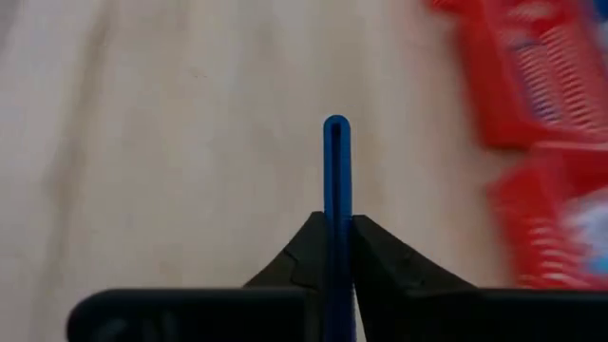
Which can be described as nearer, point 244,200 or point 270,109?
point 244,200

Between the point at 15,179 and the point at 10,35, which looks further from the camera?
the point at 10,35

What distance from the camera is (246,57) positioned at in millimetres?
210

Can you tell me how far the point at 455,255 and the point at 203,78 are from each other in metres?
0.20

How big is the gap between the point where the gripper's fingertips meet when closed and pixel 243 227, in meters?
0.08

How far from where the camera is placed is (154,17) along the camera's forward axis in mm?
198

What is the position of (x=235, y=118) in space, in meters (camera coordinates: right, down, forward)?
(-0.044, -0.034, 0.192)

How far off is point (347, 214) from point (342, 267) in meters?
0.02

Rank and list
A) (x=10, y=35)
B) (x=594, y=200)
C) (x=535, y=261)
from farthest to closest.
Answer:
(x=594, y=200) → (x=535, y=261) → (x=10, y=35)

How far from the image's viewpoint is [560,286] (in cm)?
19.7

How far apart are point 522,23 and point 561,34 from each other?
38mm

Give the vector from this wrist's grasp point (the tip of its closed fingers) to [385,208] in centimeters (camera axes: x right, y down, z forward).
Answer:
(4.2, 0.6, 9.5)

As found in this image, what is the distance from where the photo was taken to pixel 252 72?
20.7 centimetres

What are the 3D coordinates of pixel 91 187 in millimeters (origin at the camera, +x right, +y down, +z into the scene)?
(-109, 8, 155)

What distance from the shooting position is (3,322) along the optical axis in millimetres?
129

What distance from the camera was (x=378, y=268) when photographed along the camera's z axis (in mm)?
70

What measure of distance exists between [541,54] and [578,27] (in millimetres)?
33

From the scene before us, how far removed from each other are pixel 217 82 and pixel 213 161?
54 millimetres

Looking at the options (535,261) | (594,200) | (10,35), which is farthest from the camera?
(594,200)

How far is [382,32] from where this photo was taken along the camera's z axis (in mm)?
261

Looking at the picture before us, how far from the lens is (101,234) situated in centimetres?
15.0

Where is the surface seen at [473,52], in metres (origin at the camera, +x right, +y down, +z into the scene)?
(0.152, -0.109, 0.277)

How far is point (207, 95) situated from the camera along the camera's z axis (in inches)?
7.54

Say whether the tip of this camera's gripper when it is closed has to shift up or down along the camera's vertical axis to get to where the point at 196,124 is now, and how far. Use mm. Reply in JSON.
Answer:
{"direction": "up", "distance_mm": 47}

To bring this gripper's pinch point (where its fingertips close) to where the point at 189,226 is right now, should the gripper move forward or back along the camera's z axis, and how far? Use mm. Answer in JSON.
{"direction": "forward", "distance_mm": 54}

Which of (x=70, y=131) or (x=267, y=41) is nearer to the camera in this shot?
(x=70, y=131)

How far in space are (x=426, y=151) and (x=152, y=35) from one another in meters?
0.20
